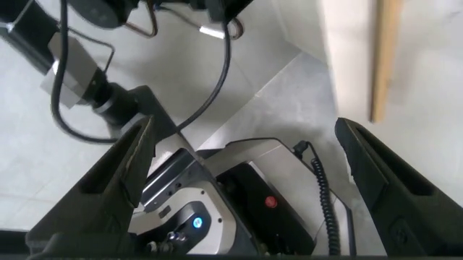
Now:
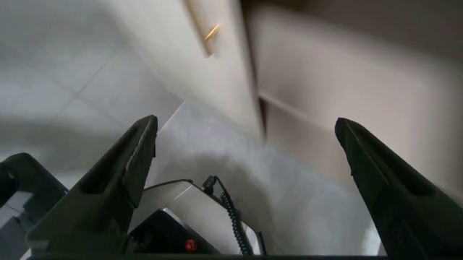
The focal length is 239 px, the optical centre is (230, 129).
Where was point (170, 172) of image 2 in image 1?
[259, 131]
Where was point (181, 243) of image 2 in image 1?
[262, 198]
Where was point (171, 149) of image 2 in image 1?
[263, 109]
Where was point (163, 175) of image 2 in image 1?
[253, 133]
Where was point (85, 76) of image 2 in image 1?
[200, 21]
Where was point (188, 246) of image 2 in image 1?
[268, 203]
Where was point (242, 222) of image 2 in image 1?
[331, 193]
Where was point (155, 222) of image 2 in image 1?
[238, 173]
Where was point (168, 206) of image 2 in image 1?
[254, 160]
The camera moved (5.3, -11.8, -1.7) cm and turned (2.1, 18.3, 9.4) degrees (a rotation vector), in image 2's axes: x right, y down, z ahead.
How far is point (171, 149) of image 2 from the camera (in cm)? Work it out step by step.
Match in image 1: (263, 109)
Lens distortion: small
Corrected for the turn = (263, 109) rotated by (-2.1, -18.3, -9.4) degrees = (183, 119)
Shift in y = 119 - 149 = -30 px
Pixels from centre = 119 - 129 = -10 px
Depth = (focal length * move down - pixels from centre * move ahead) / shift = (239 * (-11.8) - (-10) * (-1.7)) / (-30) = (-2820.2 - 17) / (-30) = -2837.2 / (-30) = 94.6 cm
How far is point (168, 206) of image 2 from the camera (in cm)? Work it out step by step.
Match in image 1: (254, 160)
Lens distortion: small
Corrected for the turn = (254, 160) rotated by (-2.1, -18.3, -9.4) degrees = (183, 171)
Shift in y = 171 - 206 = -35 px
Pixels from centre = 171 - 129 = 42 px
Depth = (focal length * move down - pixels from centre * move ahead) / shift = (239 * (-11.8) - 42 * (-1.7)) / (-35) = (-2820.2 - (-71.4)) / (-35) = -2748.8 / (-35) = 78.5 cm
